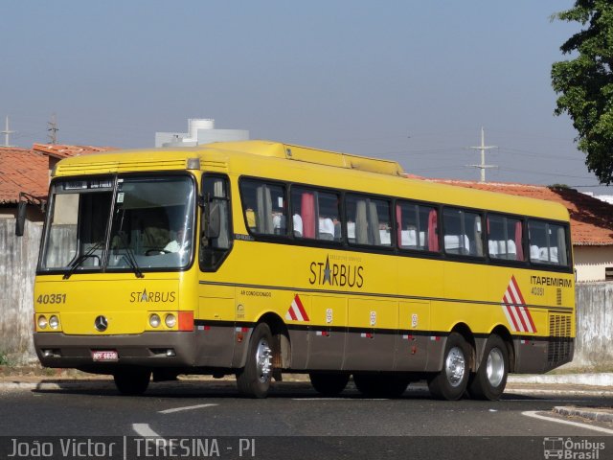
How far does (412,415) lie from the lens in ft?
52.6

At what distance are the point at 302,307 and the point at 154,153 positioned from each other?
3.17 m

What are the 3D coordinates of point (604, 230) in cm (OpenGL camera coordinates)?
(1103, -2, -5016)

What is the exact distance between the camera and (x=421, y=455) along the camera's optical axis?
11.6 metres

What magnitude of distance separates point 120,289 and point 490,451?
6.63 m

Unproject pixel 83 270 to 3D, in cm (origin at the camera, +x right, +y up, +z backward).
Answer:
(-289, -53, -1759)

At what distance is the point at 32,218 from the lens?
1378 inches

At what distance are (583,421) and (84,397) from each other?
6644 mm

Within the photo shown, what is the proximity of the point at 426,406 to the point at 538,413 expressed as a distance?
221 centimetres

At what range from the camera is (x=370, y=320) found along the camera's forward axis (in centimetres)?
2069

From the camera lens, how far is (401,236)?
71.1 ft

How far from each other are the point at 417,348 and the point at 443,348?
2.84 feet

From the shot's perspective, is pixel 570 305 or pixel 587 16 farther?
pixel 587 16

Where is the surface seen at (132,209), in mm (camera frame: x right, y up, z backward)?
(-2249, 266, -17547)

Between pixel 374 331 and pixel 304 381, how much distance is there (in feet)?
21.6

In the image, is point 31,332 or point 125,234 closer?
point 125,234

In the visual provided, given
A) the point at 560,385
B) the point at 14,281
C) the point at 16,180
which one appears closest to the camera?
the point at 14,281

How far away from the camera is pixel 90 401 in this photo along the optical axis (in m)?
17.0

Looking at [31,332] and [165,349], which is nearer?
[165,349]

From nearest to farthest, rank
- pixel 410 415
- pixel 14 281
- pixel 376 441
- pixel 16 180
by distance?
pixel 376 441 → pixel 410 415 → pixel 14 281 → pixel 16 180

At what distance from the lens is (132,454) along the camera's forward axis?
1078 centimetres

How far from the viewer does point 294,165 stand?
19.6m

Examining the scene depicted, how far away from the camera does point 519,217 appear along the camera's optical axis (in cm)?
2483
